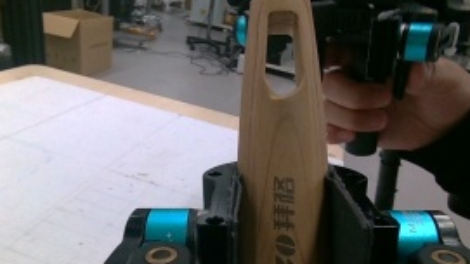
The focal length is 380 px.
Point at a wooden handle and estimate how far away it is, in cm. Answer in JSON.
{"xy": [281, 158], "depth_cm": 8.4}
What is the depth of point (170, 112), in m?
0.57
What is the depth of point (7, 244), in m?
0.28
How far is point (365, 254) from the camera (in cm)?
7.2
